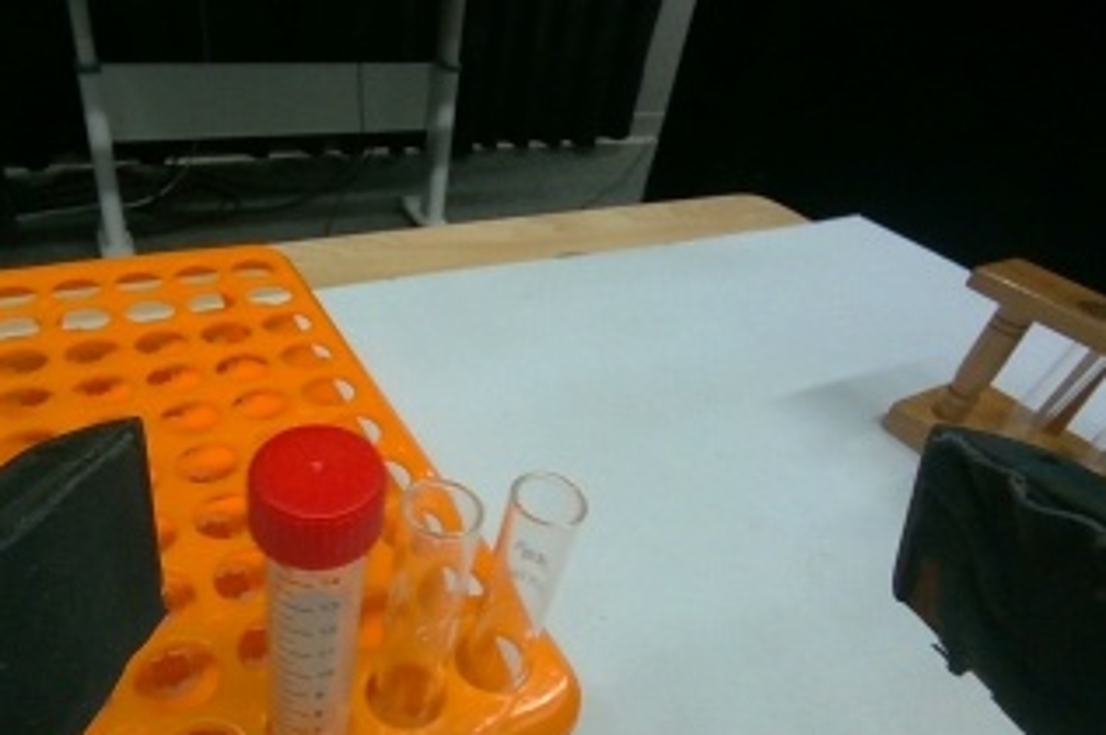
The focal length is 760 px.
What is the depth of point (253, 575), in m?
0.196
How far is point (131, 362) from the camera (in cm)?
25.4
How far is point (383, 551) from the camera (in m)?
0.204
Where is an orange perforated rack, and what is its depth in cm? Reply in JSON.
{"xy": [183, 341], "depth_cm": 27.1}
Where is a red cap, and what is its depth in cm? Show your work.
Pixel: (316, 474)
Edges: (318, 428), (318, 568)
Size in the image = 568 - 428 = 140 px
Physical size: about 2.1 cm
Depth = focal length * physical size / size in the image = 760 * 2.1 / 140 = 11.4 cm
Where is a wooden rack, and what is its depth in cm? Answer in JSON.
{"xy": [1041, 299], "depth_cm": 29.4}
